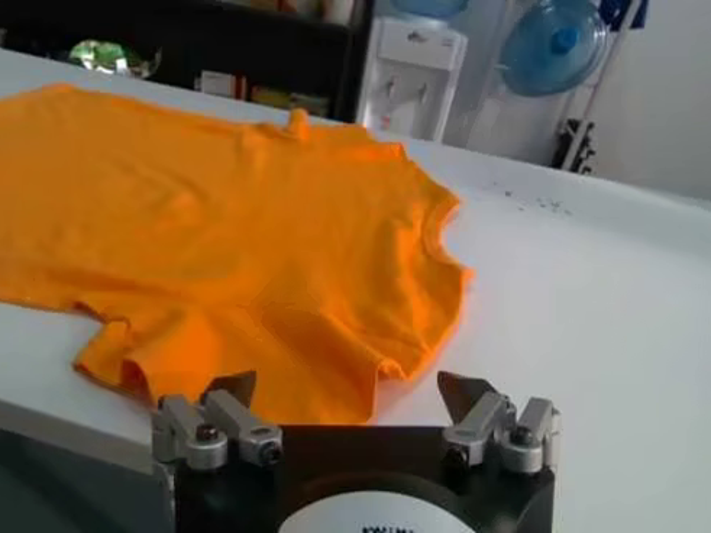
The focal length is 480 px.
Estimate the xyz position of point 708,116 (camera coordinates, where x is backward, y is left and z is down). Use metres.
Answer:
(-1.782, -1.252, -0.532)

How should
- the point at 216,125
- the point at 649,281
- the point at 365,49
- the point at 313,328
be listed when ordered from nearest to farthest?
the point at 313,328
the point at 649,281
the point at 216,125
the point at 365,49

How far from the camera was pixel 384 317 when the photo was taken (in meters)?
0.328

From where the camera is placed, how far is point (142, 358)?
24.6 cm

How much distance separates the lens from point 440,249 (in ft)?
1.409

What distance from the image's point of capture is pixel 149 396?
0.237m

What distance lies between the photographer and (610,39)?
1427 mm

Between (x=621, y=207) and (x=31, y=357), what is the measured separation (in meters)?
0.644

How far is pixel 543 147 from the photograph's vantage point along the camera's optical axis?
191.3 cm

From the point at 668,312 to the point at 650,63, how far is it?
1.689m

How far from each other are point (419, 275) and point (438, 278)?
0.015 metres

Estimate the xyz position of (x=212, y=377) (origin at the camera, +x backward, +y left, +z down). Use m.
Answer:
(-0.271, 0.083, 0.064)

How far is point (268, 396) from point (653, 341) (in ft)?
0.963

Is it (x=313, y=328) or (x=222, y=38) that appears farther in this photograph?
(x=222, y=38)

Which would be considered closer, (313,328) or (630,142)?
(313,328)

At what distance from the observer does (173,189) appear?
1.434 feet

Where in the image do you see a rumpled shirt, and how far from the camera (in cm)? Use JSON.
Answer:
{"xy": [190, 217], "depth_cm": 39.7}

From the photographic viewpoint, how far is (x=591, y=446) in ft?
0.889
